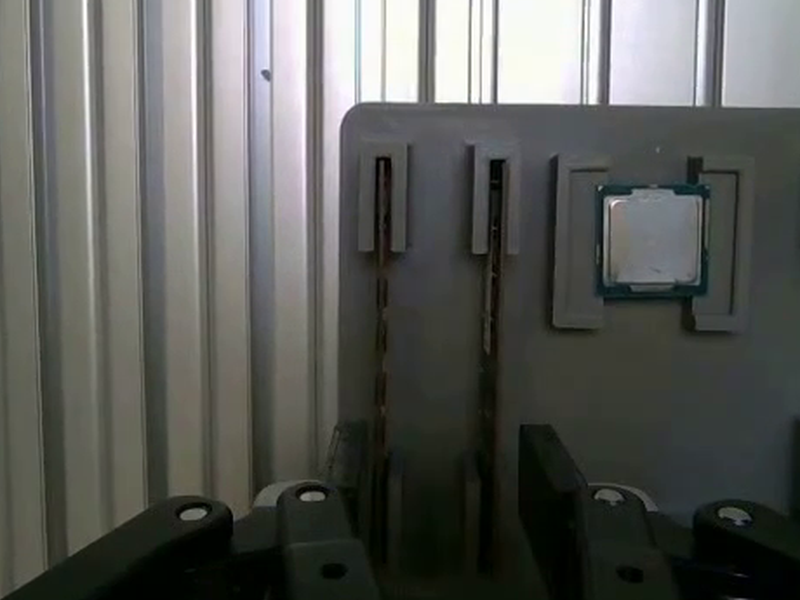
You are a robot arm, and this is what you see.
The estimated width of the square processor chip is 1.4 inches.
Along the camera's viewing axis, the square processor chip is 8.8 inches out.
